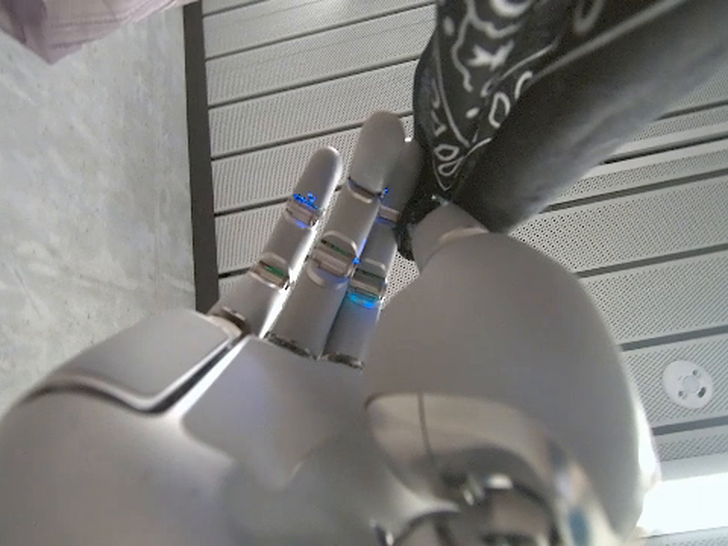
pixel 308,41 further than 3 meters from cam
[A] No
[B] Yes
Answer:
[A] No
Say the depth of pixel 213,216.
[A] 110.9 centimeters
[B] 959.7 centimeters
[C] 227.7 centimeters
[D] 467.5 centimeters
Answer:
[A] 110.9 centimeters
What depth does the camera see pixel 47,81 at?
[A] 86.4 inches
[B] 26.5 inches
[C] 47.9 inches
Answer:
[B] 26.5 inches
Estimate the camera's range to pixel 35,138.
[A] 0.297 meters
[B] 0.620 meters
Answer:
[B] 0.620 meters
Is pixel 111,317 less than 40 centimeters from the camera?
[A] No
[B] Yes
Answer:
[A] No
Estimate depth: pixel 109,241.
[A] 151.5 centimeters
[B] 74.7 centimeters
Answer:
[B] 74.7 centimeters
